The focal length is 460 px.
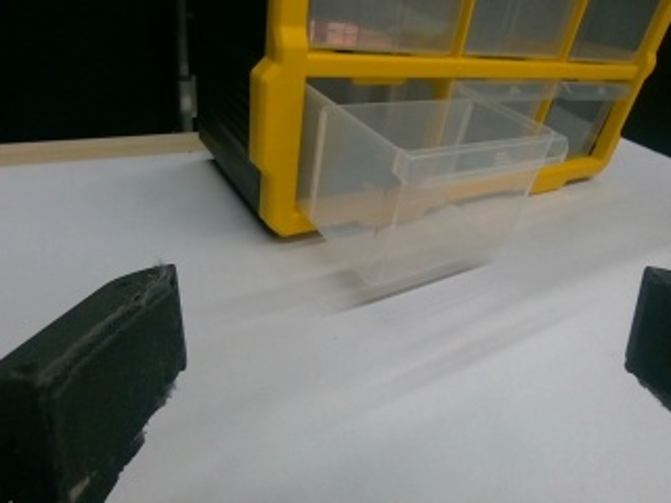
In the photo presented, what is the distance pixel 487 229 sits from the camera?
27.4 cm

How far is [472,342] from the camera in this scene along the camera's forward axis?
254 mm

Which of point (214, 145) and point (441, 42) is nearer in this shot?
point (441, 42)

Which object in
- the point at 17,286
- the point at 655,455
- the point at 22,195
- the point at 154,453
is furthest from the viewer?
the point at 22,195

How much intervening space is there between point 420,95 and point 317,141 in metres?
0.10

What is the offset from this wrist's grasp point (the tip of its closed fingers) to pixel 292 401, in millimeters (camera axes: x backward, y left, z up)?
(-97, 36, -61)

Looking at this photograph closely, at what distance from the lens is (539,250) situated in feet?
1.14

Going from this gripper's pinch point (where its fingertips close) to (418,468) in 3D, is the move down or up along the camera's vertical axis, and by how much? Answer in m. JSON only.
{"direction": "down", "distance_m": 0.083}

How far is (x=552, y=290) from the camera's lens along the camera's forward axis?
0.998 ft

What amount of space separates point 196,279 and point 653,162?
59.2cm

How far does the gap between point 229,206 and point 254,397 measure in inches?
6.81

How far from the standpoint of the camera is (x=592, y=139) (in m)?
0.46

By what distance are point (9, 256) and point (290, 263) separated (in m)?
0.16

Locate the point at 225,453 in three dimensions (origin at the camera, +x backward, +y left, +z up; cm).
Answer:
(-18.6, 4.4, -8.2)

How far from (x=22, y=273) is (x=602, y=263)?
39.0 centimetres

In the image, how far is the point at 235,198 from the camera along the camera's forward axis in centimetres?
35.5

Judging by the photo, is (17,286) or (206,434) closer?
(206,434)

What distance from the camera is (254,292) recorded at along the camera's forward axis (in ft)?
0.88

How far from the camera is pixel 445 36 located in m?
0.29

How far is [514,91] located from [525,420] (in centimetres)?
24.7

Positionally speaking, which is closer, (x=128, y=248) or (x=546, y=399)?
(x=546, y=399)

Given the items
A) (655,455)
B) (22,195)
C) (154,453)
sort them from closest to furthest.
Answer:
(154,453) → (655,455) → (22,195)

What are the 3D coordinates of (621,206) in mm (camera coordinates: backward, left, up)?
(-437, -288, 45)

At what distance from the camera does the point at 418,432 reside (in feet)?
0.66

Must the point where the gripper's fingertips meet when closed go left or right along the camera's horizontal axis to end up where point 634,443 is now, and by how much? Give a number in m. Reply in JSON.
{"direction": "right", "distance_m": 0.127}

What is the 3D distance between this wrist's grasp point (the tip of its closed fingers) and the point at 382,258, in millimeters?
124

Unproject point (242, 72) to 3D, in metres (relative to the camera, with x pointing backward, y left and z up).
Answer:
(-0.279, 0.056, 0.108)
